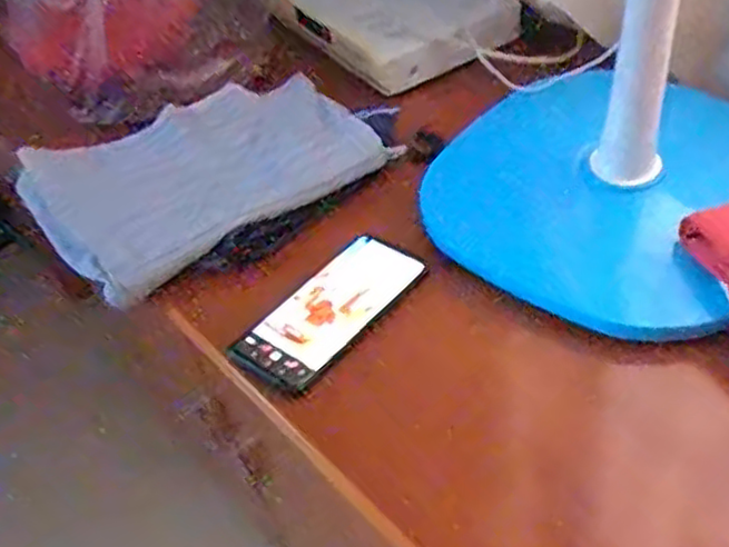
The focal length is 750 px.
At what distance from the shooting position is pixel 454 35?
82.8 centimetres

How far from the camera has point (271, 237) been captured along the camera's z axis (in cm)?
68.0

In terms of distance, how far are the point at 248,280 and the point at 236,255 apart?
1.00 inches

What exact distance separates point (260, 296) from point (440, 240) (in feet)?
0.544

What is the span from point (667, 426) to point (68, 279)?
0.692 m

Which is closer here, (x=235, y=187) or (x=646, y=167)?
(x=646, y=167)

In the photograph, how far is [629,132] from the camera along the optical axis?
590mm

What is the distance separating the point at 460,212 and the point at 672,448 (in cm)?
46.6

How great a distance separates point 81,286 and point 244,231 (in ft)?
0.440

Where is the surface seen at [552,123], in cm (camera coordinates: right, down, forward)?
(16.4, -13.0, 65.9)

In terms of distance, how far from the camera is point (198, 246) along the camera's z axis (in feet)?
2.122

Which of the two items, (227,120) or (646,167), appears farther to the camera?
(227,120)

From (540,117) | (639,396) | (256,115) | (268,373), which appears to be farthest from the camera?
(639,396)

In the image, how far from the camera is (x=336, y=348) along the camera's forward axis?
1.848 feet

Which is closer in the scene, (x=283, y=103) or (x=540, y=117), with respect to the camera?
(x=540, y=117)

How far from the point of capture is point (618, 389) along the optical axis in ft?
3.025

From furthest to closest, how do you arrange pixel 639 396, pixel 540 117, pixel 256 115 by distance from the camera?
pixel 639 396 → pixel 256 115 → pixel 540 117

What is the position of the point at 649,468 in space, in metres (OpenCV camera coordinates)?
(0.359, 0.246, 0.897)

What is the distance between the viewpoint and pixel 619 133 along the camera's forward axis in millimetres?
591

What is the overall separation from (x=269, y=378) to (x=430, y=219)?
20.2 cm

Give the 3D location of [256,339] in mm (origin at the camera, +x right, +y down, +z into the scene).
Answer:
(-80, 51, 577)

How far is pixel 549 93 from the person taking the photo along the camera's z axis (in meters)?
0.674

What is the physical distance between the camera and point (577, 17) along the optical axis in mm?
728
